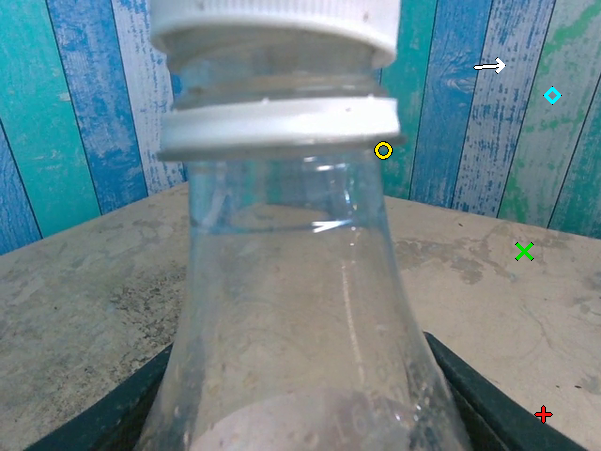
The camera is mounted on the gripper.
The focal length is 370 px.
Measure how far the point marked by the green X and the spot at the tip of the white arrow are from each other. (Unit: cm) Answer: 29.5 centimeters or so.
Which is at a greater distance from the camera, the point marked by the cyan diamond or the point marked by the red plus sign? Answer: The point marked by the cyan diamond, it's more distant.
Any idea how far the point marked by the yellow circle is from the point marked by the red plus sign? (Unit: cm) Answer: Estimated: 52.9 centimeters.
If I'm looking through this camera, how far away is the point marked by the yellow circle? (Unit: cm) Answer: The camera is 71.9 centimeters from the point marked by the yellow circle.
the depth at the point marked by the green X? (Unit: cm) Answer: It's about 50.8 centimeters away.
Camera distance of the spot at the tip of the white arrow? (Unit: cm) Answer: Depth: 57.0 centimeters.
